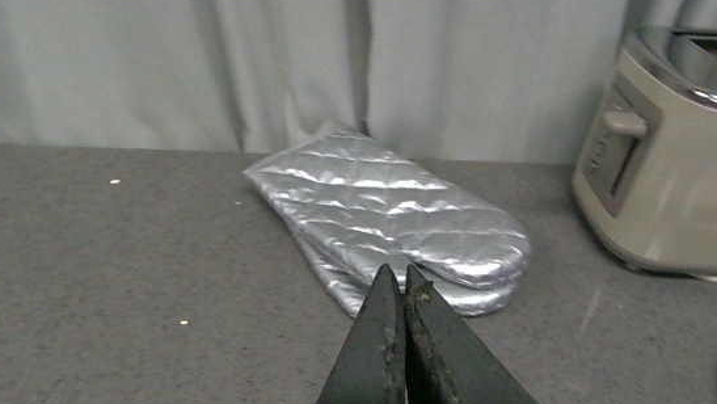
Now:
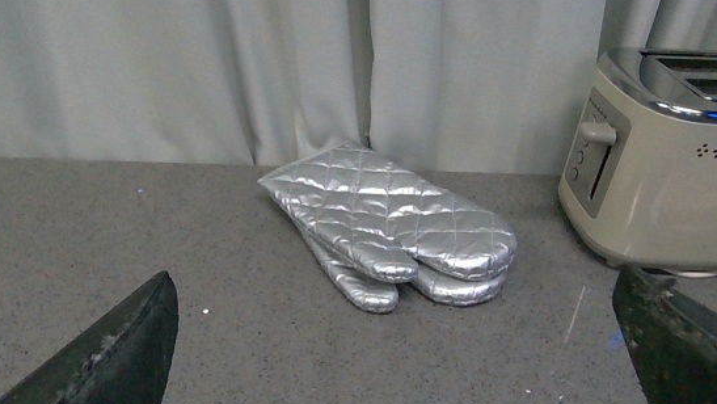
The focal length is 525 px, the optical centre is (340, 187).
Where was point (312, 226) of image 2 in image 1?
[303, 225]
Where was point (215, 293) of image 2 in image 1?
[195, 301]
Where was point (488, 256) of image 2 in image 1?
[499, 262]
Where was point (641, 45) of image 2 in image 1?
[671, 24]
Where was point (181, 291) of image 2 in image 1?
[157, 299]
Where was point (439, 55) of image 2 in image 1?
[445, 33]
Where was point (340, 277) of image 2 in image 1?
[333, 283]
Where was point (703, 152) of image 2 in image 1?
out of view
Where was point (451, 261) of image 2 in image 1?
[458, 268]
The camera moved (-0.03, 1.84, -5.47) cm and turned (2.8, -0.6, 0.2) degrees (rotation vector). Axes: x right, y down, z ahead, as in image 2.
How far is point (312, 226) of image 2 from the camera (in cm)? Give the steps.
Same point in image 1: (303, 225)
Lens distortion: small
With the camera's turn undone = (303, 225) rotated by (-2.8, 0.6, -0.2) degrees = (309, 251)
Shift in y = 251 - 226 = 25 px
Pixels from centre = 251 - 187 = 64 px
Depth = (focal length * move down - pixels from centre * move ahead) / shift = (525 * 1.84 - 64 * (-5.47)) / 25 = (966 - (-350.08)) / 25 = 1316.08 / 25 = 52.6 cm
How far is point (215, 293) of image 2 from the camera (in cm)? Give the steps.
Same point in image 1: (195, 301)
Lens distortion: small
With the camera's turn undone = (195, 301) rotated by (-2.8, 0.6, -0.2) degrees = (200, 328)
Shift in y = 328 - 293 = 35 px
Pixels from centre = 328 - 187 = 141 px
Depth = (focal length * move down - pixels from centre * move ahead) / shift = (525 * 1.84 - 141 * (-5.47)) / 35 = (966 - (-771.27)) / 35 = 1737.27 / 35 = 49.6 cm
